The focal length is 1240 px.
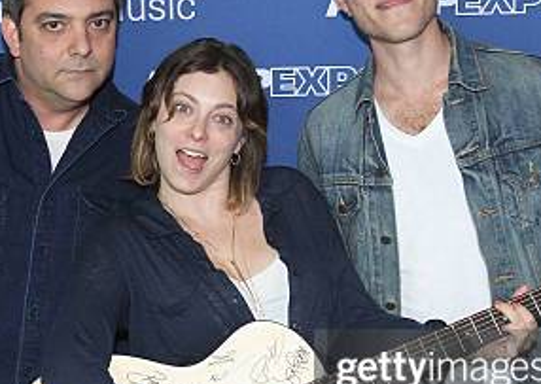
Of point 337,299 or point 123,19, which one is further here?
point 123,19

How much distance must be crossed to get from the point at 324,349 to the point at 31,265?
25.2 inches

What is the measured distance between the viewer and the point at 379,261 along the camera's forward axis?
2625 mm

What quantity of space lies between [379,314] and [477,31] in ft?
3.12

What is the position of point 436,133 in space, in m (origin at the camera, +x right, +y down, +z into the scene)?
(0.35, -0.12, 2.64)

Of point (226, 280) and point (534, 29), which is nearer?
point (226, 280)

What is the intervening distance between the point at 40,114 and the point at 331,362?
805 mm

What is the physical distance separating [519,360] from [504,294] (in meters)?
0.19

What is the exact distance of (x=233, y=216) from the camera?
96.2 inches

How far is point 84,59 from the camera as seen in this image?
2480 millimetres

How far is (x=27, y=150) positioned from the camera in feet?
8.49

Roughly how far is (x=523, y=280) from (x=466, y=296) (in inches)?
4.7

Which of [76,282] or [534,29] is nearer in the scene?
[76,282]

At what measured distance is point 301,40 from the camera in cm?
311

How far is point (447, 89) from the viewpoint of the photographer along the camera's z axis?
266 centimetres

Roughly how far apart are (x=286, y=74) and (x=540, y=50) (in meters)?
0.63

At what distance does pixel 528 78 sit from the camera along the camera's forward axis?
8.77ft

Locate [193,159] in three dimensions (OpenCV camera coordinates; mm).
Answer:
(-144, -60, 2343)

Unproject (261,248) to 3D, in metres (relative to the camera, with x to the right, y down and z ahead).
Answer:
(-0.02, 0.11, 2.42)

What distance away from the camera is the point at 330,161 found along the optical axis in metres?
2.72

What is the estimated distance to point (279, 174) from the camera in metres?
2.53
